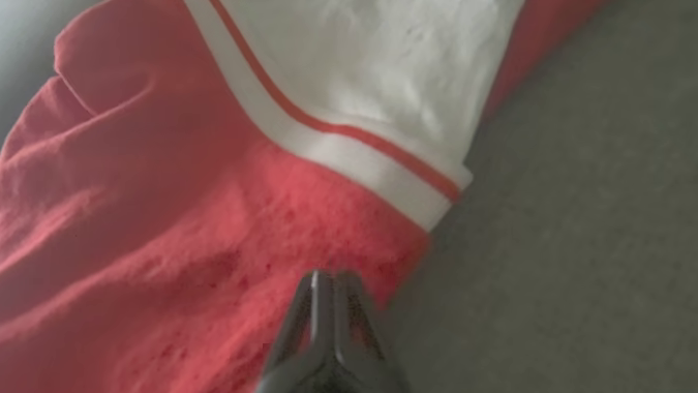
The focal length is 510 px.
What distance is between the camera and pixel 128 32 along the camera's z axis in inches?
7.10

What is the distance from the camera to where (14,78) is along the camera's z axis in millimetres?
461

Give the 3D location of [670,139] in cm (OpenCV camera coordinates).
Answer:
(7.2, -1.3, 11.6)

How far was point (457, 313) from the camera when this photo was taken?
11.2cm

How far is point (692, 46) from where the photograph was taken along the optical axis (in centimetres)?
12.7

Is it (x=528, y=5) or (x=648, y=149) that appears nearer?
(x=648, y=149)

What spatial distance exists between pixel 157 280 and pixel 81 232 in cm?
3.7

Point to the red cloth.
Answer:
(134,262)

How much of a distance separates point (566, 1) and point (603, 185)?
0.191 ft

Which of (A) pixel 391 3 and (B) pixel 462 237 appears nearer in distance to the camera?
(B) pixel 462 237

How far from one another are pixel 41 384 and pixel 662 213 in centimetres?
15.6

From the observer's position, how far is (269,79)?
169 millimetres

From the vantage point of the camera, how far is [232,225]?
0.134 meters

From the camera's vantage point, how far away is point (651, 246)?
106 mm

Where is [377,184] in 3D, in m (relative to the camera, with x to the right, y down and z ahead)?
(0.007, -0.003, 0.121)

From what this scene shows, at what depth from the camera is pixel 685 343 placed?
95 mm

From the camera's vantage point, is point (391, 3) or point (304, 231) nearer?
point (304, 231)

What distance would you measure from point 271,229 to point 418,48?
0.067m
